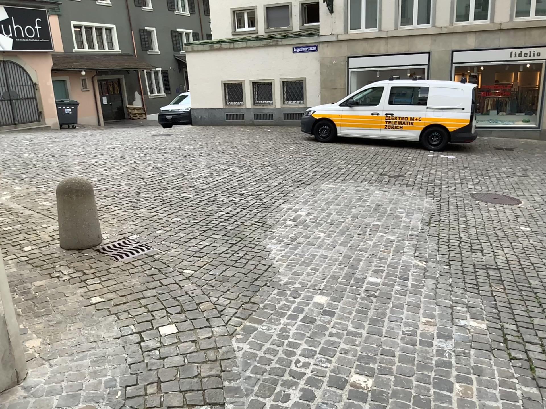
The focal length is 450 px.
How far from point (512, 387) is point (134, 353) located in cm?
214

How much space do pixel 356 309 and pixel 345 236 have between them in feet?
5.57

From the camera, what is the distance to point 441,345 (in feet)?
9.43

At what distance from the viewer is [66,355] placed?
8.67 ft

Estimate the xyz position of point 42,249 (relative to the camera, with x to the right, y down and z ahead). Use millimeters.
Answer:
(-2173, 429, 4371)

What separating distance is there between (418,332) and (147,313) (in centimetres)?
185

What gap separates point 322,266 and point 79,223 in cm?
238

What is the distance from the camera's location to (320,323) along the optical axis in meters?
3.09

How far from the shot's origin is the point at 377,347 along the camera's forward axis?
2.83 m

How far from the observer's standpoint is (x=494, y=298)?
361 cm

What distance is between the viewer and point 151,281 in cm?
368

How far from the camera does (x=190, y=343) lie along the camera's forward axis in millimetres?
2805

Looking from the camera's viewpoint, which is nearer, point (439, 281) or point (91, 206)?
point (439, 281)

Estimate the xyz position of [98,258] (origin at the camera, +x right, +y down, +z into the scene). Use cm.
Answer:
(-156, 49, 416)

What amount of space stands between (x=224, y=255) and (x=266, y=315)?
1.20 meters

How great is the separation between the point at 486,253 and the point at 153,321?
341 centimetres

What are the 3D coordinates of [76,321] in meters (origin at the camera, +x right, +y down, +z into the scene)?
(-1.28, 0.79, 3.05)

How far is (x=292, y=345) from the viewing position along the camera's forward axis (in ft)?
9.24

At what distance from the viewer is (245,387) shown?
7.89 feet
